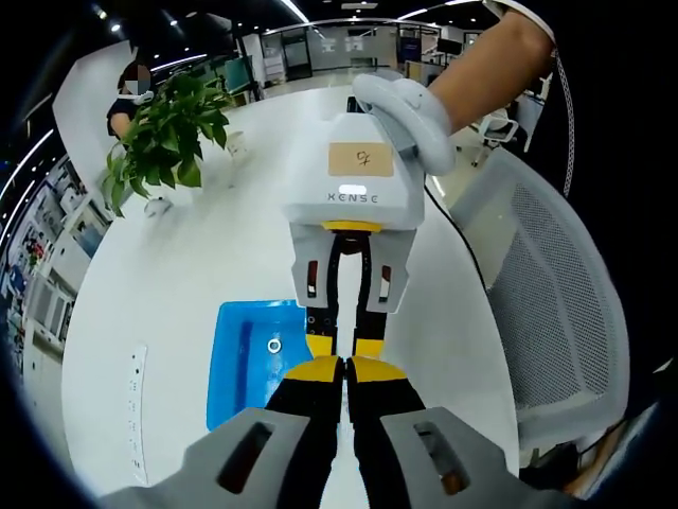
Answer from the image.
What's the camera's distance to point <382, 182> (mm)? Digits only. 86
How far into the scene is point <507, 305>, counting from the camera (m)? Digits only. 0.286
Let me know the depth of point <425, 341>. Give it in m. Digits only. 0.256
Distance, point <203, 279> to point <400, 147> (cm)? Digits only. 38.3
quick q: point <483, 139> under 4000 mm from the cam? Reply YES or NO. YES
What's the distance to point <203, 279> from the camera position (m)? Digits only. 0.342
